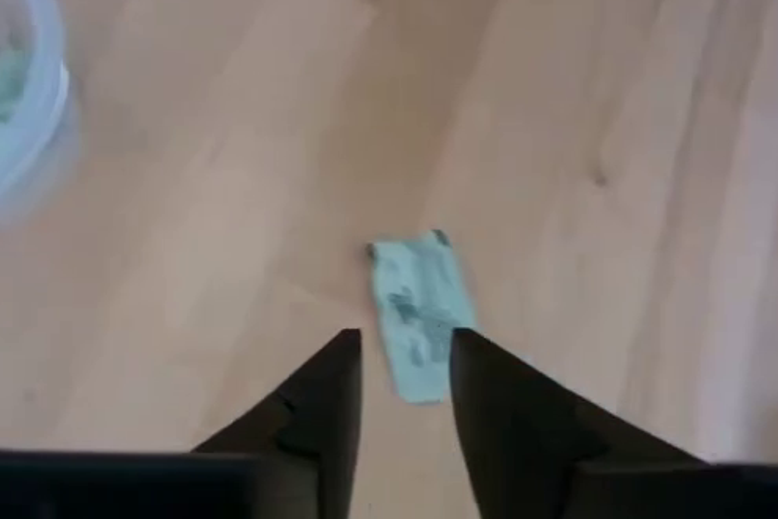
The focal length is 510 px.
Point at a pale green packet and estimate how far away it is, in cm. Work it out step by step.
Location: (418, 312)
Endpoints: (411, 239), (442, 400)
Apparent span = √((442 - 411)² + (400 - 239)²) = 164 px
Physical span ≈ 6.1 cm
Distance from the camera = focal length · physical span / apparent span = 510 · 6.1 / 164 = 19.0 cm
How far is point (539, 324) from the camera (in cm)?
19.7
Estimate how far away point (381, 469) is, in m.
0.181
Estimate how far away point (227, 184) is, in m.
0.197
